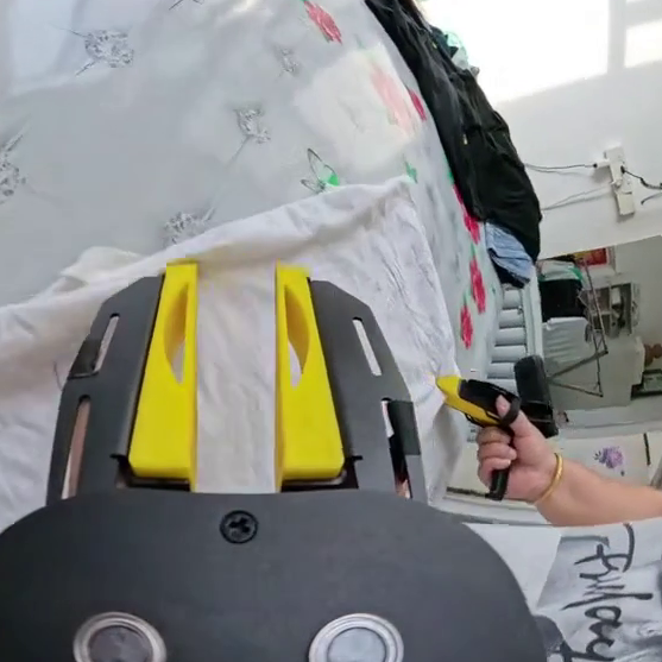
Query: depth check: the spot at (353, 20) vs the spot at (257, 165), which is farther
Answer in a sentence.
Result: It's the spot at (353, 20).
Query: Which is nearer to the camera, would you say: the spot at (363, 402) or the spot at (340, 140)? Answer in a sentence.
Result: I'd say the spot at (363, 402).
Query: Figure out whether the spot at (168, 554) or the spot at (320, 409) is nearer the camera. Tell me briefly.
Result: Going with the spot at (168, 554).
Query: Let me know whether the spot at (292, 216) is farther from the camera than 300 millimetres. Return a boolean.
Result: False
